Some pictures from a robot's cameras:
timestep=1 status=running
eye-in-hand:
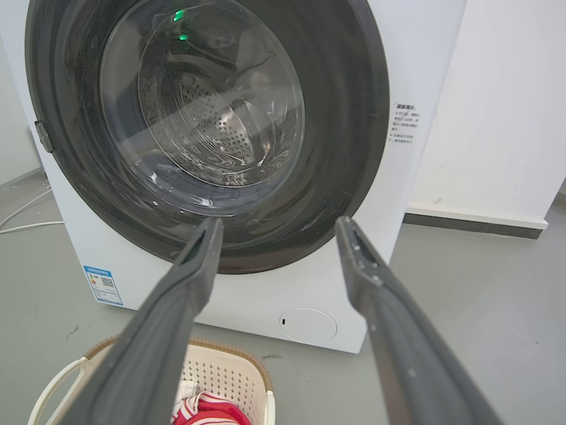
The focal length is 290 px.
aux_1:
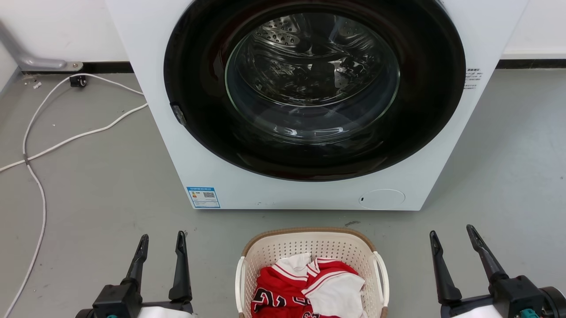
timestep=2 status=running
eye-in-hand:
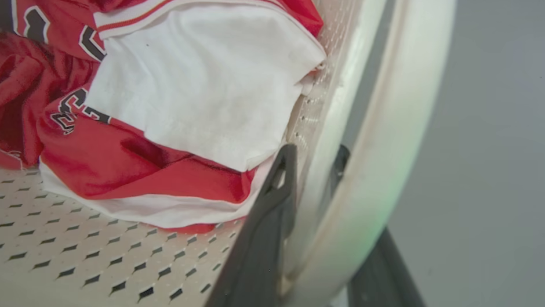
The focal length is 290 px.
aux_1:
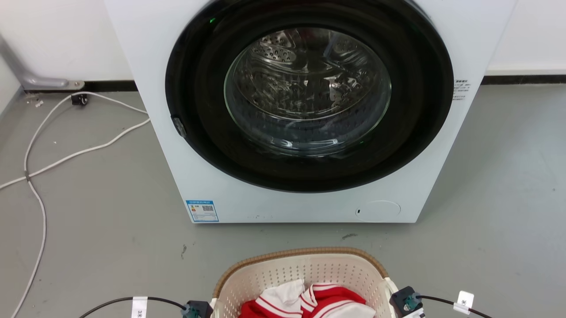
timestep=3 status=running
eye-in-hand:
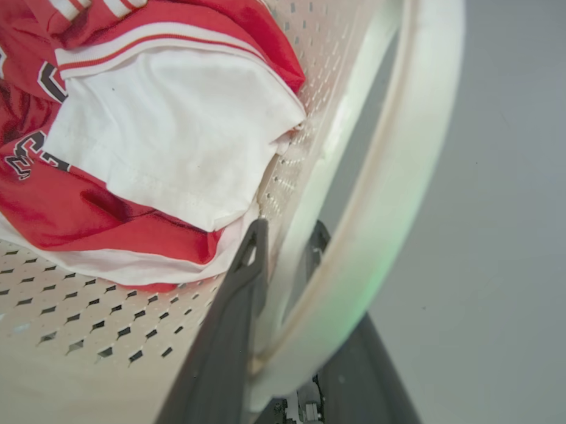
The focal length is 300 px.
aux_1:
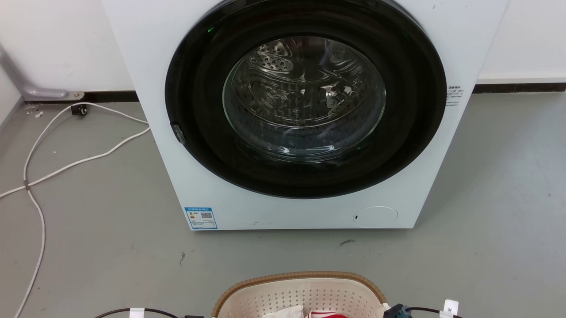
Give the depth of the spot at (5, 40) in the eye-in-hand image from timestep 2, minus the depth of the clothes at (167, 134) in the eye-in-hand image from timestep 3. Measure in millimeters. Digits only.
60
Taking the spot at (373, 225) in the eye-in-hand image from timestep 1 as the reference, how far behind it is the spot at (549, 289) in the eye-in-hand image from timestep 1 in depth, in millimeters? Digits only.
386
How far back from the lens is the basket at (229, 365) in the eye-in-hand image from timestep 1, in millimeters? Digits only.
490
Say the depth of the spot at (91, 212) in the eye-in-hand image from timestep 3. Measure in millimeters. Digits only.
195
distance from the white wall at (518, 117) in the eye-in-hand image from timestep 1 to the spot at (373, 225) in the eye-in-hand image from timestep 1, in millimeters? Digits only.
739
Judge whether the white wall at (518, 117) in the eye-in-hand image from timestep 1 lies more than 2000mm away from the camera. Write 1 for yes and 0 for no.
0
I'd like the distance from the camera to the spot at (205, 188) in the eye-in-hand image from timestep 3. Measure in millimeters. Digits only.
198
